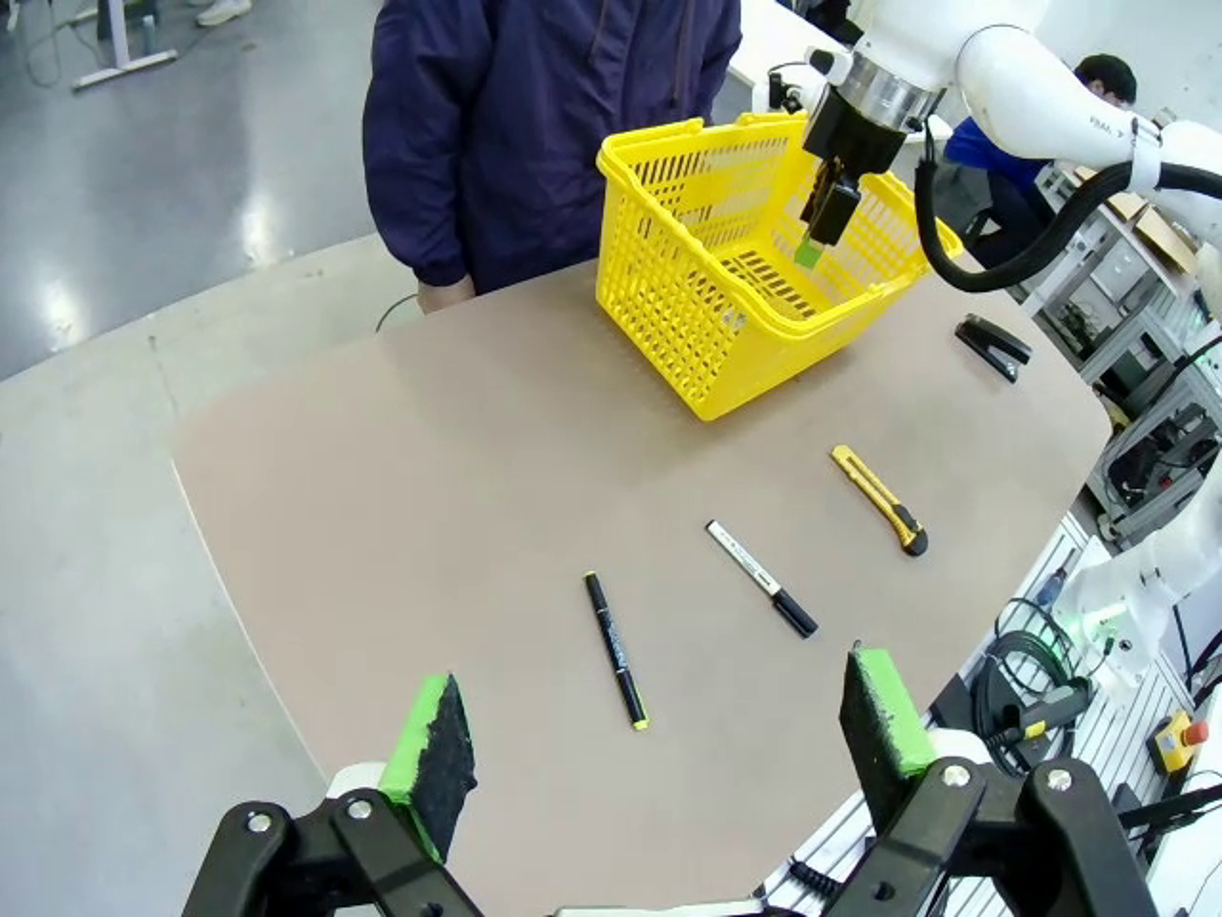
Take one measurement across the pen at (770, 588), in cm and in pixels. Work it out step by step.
True size ≈ 13.8 cm
Edges: (709, 521), (811, 633)
Size in pixels = √((811 − 709)² + (633 − 521)²) = 151 px
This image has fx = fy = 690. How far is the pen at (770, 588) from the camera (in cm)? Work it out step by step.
Depth = focal length × true size / size in pixels = 690 × 13.8 / 151 = 63.1 cm
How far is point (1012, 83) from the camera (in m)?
0.41
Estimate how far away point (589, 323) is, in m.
0.71
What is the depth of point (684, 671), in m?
0.55
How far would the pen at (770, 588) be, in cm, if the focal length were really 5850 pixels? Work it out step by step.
Depth = focal length × true size / size in pixels = 5850 × 13.8 / 151 = 534.6 cm
